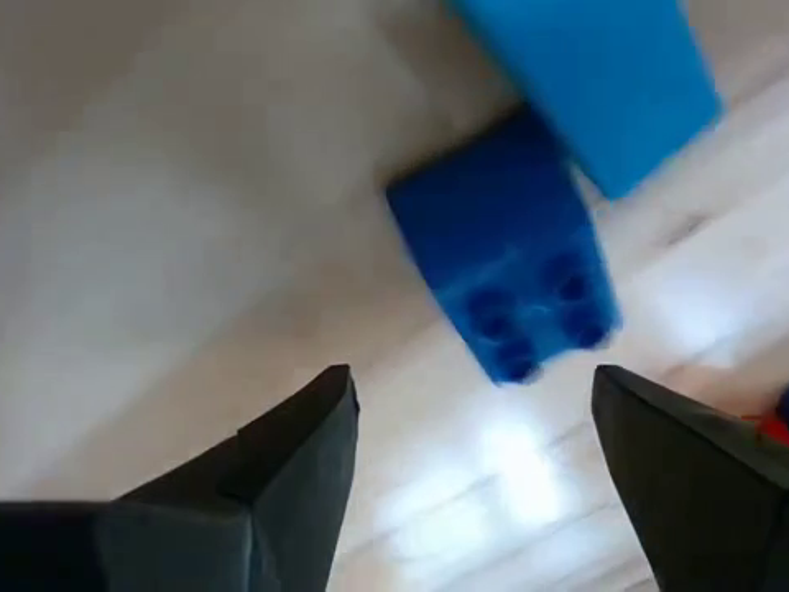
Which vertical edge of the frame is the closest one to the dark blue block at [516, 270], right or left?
right
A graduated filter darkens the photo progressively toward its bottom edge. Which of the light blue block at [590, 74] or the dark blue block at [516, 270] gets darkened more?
the dark blue block
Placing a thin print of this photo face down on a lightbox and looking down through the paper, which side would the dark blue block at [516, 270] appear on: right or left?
left
